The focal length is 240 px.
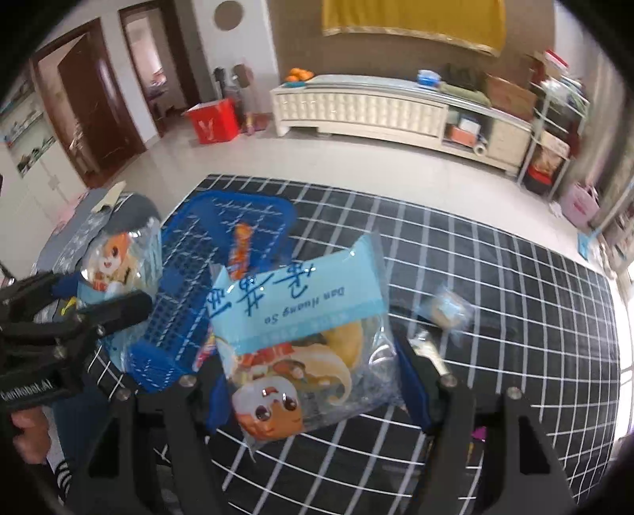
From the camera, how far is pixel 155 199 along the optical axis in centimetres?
132.5

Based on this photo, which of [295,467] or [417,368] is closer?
[417,368]

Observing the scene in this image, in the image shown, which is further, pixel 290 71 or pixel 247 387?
pixel 290 71

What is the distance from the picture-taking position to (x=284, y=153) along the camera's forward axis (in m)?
1.38

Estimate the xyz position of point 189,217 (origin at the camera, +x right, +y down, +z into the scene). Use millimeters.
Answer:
(-181, -72, 301)

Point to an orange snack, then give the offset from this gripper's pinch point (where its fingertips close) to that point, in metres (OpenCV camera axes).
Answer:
(240,250), offset (-0.108, -0.063, 0.193)

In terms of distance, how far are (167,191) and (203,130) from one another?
0.61 meters

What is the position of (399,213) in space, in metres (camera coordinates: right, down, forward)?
(0.148, -0.101, 0.417)

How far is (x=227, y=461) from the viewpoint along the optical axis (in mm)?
214

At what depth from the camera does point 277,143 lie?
57.75 inches

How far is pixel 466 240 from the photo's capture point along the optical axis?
36.9 cm

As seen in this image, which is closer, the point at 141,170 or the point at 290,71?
the point at 290,71

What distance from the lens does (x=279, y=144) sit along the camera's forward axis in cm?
146.6

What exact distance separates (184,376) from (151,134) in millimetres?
3097

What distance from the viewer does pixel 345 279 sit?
9.3 cm

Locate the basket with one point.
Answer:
[190,277]

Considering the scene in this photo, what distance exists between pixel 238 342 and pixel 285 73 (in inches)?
79.29

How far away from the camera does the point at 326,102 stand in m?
1.22

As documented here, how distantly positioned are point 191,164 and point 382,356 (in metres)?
1.91
